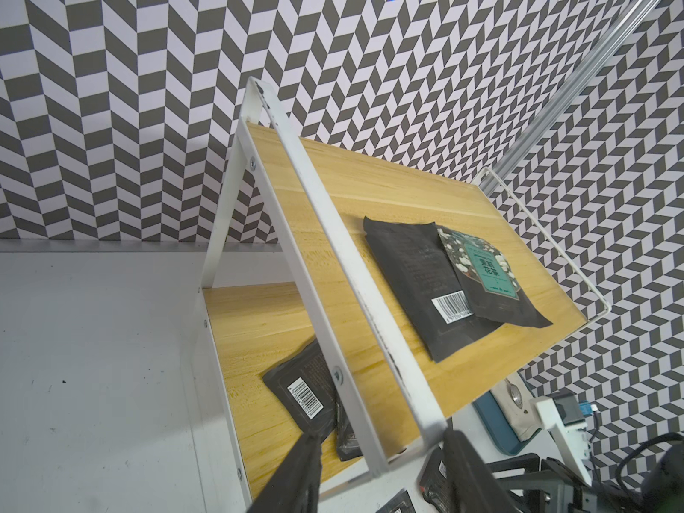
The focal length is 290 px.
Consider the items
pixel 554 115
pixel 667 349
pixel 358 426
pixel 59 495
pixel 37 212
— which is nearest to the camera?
pixel 358 426

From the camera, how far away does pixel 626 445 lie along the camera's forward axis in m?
0.58

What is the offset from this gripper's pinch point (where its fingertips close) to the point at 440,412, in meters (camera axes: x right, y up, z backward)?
(0.030, -0.001, -0.010)

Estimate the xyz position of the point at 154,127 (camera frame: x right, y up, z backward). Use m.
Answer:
(-0.232, 0.150, -0.378)

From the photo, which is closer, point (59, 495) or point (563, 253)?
point (59, 495)

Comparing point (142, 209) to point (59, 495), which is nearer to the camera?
point (59, 495)

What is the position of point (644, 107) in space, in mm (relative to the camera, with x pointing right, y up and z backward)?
(615, 285, -550)

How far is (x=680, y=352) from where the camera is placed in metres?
0.52

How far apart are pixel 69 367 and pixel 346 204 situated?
390mm

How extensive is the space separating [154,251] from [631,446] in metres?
1.03

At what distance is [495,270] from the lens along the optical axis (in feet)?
0.77

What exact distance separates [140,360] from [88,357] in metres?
0.05

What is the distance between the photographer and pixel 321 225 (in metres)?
0.14

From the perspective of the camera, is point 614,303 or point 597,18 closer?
point 597,18

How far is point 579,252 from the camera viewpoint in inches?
25.60

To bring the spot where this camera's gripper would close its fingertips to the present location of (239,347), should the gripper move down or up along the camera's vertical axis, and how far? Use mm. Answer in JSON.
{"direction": "down", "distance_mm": 29}

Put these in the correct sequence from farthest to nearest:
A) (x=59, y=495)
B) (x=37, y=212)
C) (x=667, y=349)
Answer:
(x=667, y=349) → (x=37, y=212) → (x=59, y=495)

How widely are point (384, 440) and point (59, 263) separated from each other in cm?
50.7

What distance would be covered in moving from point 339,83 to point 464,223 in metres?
0.29

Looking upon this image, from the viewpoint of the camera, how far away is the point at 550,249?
69.6 centimetres

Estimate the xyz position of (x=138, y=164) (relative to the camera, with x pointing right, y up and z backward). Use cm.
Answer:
(-26.8, 11.3, -40.3)

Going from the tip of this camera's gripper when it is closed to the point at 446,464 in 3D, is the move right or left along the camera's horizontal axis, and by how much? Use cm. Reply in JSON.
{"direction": "right", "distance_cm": 2.4}

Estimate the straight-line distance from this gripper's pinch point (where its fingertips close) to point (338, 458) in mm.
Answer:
207

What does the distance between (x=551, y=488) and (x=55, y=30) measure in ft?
1.99

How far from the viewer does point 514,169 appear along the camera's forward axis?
0.76 metres

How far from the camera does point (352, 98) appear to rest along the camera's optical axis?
456mm

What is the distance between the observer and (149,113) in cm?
36.5
